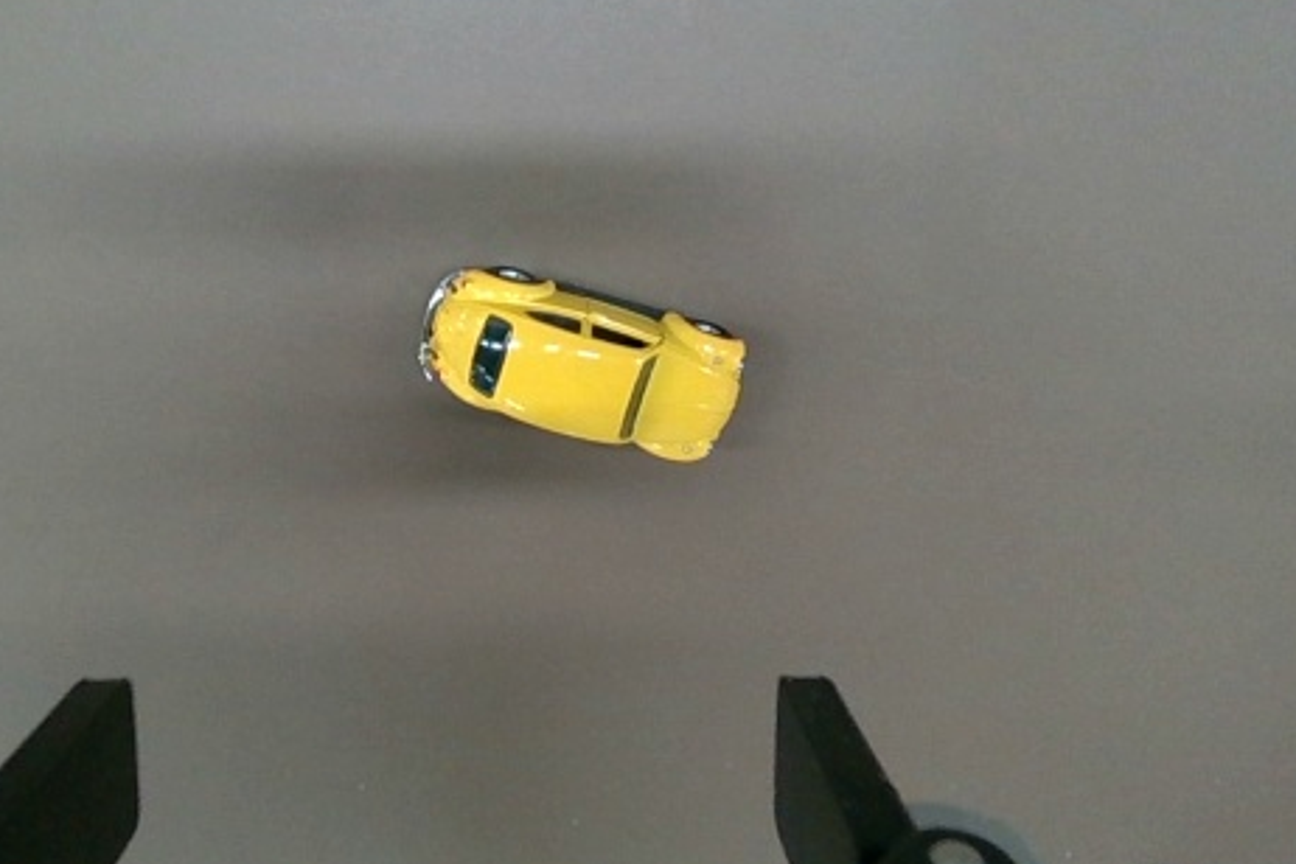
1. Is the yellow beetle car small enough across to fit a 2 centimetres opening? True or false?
false
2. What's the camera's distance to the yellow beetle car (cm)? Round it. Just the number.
34
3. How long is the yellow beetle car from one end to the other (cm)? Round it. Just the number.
11
